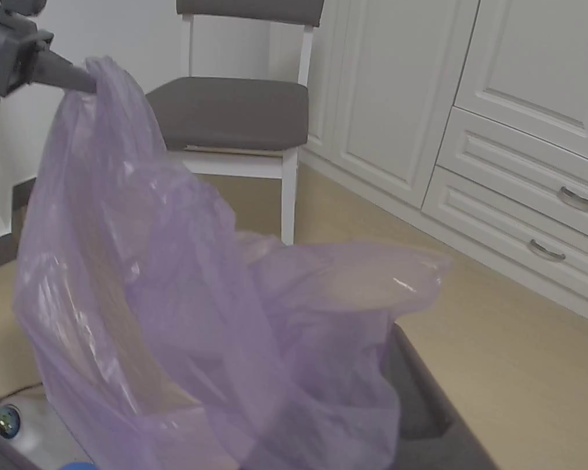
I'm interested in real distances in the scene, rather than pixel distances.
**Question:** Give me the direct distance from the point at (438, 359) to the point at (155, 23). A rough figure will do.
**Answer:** 53 in.

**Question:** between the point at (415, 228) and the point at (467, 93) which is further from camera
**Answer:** The point at (415, 228).

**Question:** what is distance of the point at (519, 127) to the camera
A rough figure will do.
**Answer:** 22 in.

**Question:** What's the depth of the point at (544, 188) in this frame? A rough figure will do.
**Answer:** 22 in.

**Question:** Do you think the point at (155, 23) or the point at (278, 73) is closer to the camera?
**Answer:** The point at (155, 23).

